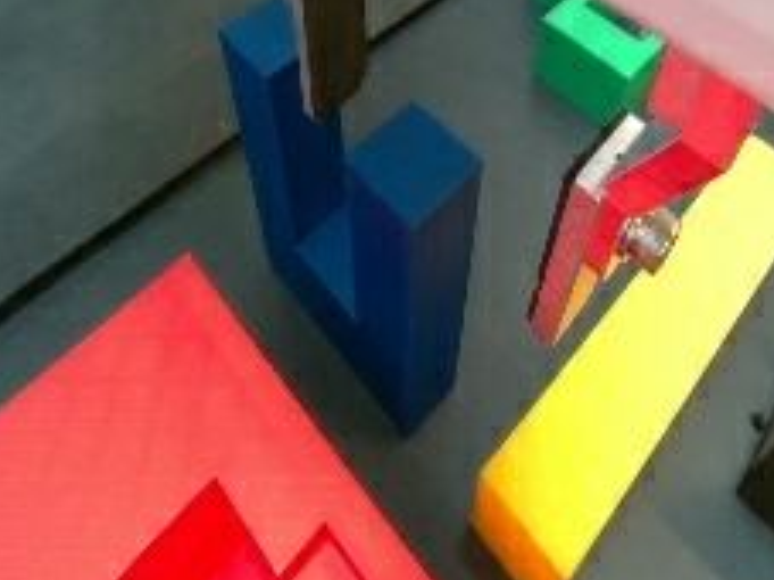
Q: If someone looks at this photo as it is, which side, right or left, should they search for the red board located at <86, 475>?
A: Left
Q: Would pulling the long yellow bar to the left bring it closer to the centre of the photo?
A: Yes
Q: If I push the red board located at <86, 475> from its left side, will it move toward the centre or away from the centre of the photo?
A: Toward the centre
